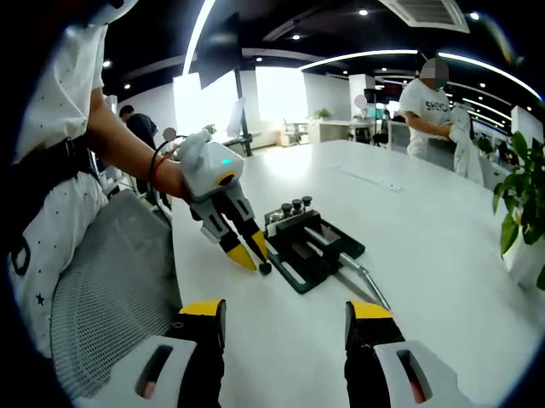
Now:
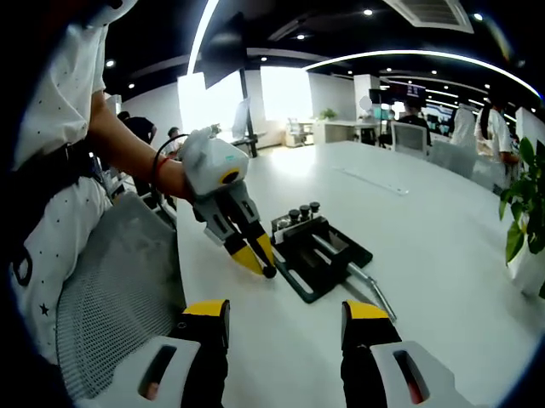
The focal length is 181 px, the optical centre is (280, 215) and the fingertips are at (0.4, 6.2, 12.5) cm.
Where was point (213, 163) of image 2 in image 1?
[210, 166]
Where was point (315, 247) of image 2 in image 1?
[307, 240]
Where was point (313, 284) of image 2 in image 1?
[306, 275]
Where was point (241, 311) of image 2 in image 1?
[236, 306]
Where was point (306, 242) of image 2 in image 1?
[298, 235]
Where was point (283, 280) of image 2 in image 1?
[277, 273]
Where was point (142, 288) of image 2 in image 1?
[138, 284]
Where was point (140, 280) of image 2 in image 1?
[135, 276]
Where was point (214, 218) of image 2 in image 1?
[210, 217]
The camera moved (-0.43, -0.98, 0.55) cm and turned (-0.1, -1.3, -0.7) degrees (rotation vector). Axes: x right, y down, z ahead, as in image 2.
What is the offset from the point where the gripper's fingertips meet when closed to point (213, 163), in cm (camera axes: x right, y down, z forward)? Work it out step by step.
Same point in image 1: (210, 166)
Lens distortion: small
With the camera's turn undone = (210, 166) rotated by (0.1, 1.3, 0.7) degrees = (215, 165)
Disparity in x = 215 − 213 = 2 px, too small to triangulate
Depth by eye ≈ 18.1 cm
Right of the camera ≈ -7.2 cm
Down from the camera ≈ -5.7 cm
Offset = (right, down, depth) − fingertips = (-7.2, -5.7, 18.1) − (0.4, 6.2, 12.5) = (-7.6, -11.9, 5.6) cm
Would the fingertips close on that exact spot? no
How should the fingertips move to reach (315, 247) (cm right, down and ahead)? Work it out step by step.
Same point in image 1: (307, 240)
Lens distortion: small
With the camera's turn undone = (307, 240) rotated by (0.1, 1.3, 0.7) degrees = (311, 240)
Disparity in y = 240 − 247 = -7 px, too small to triangulate
Depth by eye ≈ 27.6 cm
Right of the camera = (x − centre x) × depth / focal length = (315 − 280) × 27.6 / 181 = 5.3 cm
Down from the camera = (y − centre y) × depth / focal length = (247 − 215) × 27.6 / 181 = 4.9 cm
Offset = (right, down, depth) − fingertips = (5.3, 4.9, 27.6) − (0.4, 6.2, 12.5) = (4.9, -1.3, 15.1) cm
Would the fingertips close on that exact spot? no
